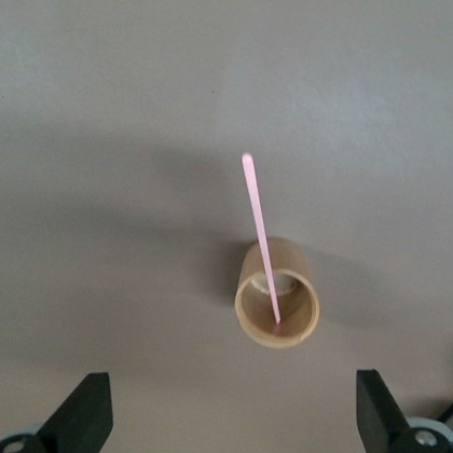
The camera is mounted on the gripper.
If the gripper needs to reach the wooden cup at (297, 298), does it go right or left from the camera's viewpoint? Answer: Right
When the gripper slides sideways to push the wooden cup at (297, 298), which side of the gripper trails, right or left, from the camera's view? Answer: Left
